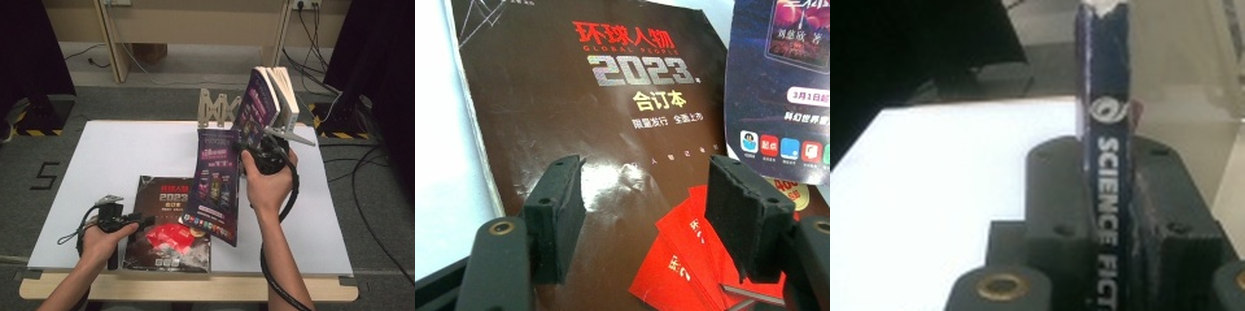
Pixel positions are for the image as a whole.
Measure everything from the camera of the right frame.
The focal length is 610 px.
In terms of distance to the camera, between point [992, 9] and point [1032, 108] the larger belongs to point [992, 9].
Point [1152, 108] has a depth from the camera of 32.1 cm.
Of point [975, 176] and point [1015, 69], the lower depth value goes to point [975, 176].
From the camera's viewpoint, the farther of point [924, 97] and point [1017, 165] is point [924, 97].
Between point [992, 9] and point [924, 97], the distance is 38.7 cm.
